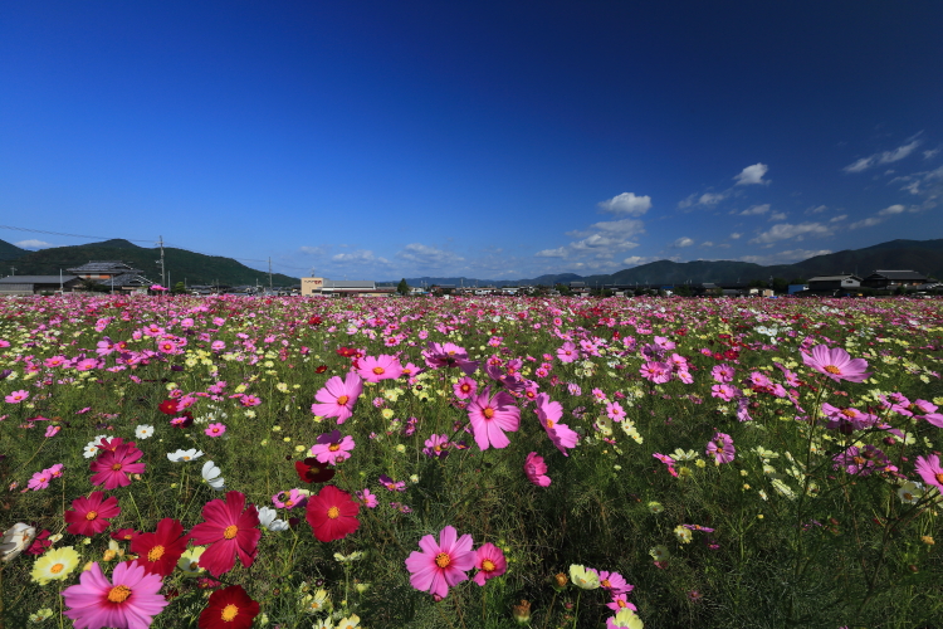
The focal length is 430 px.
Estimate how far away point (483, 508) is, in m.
0.69
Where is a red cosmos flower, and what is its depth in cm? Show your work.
Position in the image: (228, 534)
Opposite edges: (216, 575), (238, 492)
Apparent size = √((238 - 216)² + (575 - 492)²) = 86 px
Real size ≈ 7.5 cm
Depth = focal length · real size / apparent size = 430 · 7.5 / 86 = 37.5 cm
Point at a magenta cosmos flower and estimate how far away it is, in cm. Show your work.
Position in the image: (441, 562)
Opposite edges: (413, 586), (470, 536)
Apparent size = √((470 - 413)² + (586 - 536)²) = 76 px
Real size ≈ 6.9 cm
Depth = focal length · real size / apparent size = 430 · 6.9 / 76 = 39.0 cm
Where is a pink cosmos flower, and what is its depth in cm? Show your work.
Position in the image: (836, 364)
Opposite edges: (802, 354), (870, 374)
Apparent size = √((870 - 802)² + (374 - 354)²) = 71 px
Real size ≈ 8.5 cm
Depth = focal length · real size / apparent size = 430 · 8.5 / 71 = 51.5 cm
